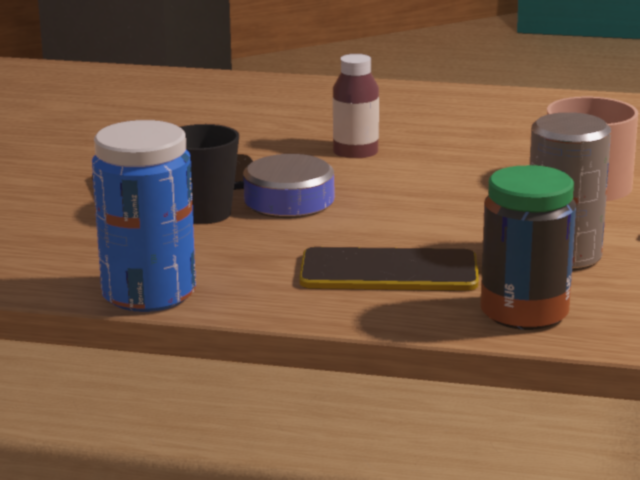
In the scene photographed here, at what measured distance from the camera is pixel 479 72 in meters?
4.007

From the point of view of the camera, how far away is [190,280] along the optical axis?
1234 millimetres

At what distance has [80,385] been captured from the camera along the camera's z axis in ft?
8.088

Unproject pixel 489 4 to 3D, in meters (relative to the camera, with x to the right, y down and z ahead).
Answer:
(0.502, -0.697, 4.494)

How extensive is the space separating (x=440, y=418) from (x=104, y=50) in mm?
1410

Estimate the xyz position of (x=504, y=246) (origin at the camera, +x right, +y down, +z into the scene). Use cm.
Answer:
(14.1, 0.5, 116.2)

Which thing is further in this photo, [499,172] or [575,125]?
[575,125]

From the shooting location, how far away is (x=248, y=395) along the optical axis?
243.0 centimetres

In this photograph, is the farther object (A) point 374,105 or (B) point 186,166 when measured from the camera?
(A) point 374,105

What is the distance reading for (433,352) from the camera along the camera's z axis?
1164 millimetres

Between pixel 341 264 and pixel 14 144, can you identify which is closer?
pixel 341 264

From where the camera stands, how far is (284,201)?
139.0 cm

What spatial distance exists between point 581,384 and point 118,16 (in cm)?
236.7

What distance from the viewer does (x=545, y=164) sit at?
125.7 centimetres

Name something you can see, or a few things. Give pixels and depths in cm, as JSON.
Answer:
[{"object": "bottle", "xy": [355, 109], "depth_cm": 152.3}, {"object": "jar", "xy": [144, 215], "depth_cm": 118.4}]

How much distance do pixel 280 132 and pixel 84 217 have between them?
291 millimetres

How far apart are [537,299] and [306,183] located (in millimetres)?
299

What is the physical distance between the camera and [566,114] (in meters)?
1.289
